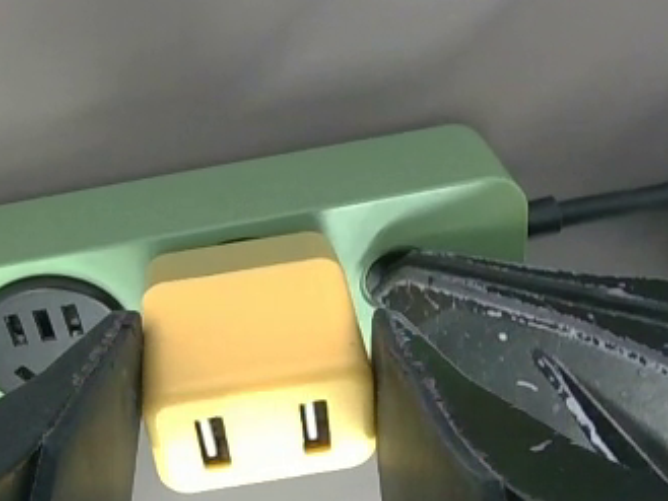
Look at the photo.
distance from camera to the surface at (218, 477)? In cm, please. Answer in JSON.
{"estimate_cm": 13.9}

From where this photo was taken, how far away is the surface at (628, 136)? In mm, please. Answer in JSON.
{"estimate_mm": 219}

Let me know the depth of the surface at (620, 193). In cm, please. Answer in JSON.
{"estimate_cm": 21.8}

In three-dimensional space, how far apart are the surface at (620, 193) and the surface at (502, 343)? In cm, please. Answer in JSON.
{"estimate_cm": 7.1}

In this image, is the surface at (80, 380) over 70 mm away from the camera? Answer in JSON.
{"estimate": true}

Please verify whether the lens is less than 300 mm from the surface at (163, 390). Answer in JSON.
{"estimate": true}

